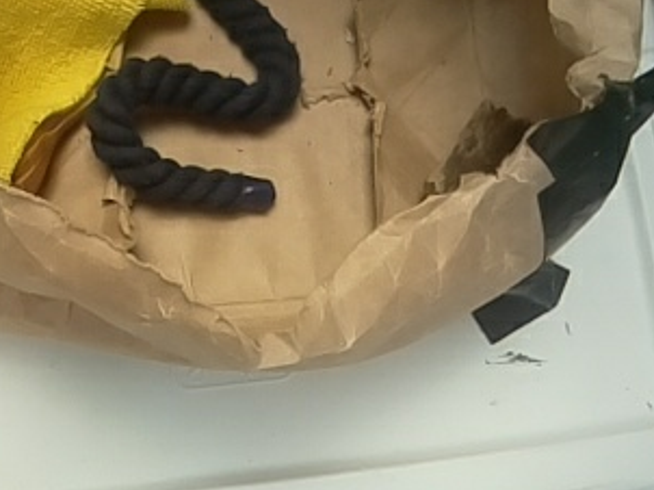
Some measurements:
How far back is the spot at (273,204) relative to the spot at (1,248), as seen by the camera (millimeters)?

About 136mm

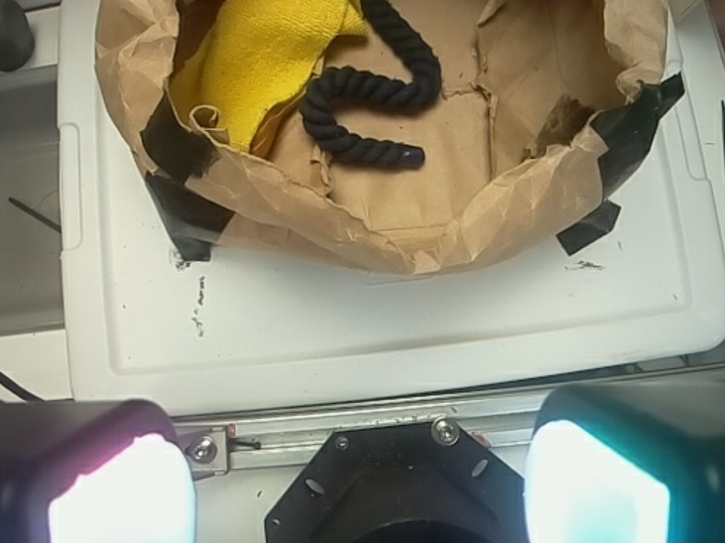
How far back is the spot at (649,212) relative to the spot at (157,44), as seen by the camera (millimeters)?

About 121mm

